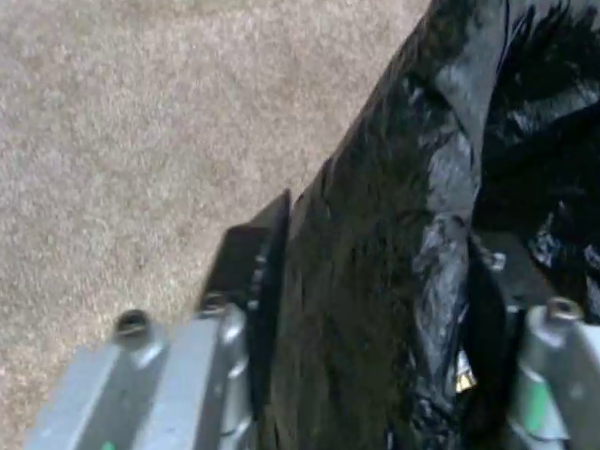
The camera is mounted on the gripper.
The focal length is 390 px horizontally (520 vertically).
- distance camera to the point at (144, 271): 33 cm.
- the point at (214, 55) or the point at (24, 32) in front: The point at (24, 32).
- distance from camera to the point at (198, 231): 35 cm.
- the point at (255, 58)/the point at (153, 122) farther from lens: The point at (255, 58).
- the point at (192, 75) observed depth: 38 cm.
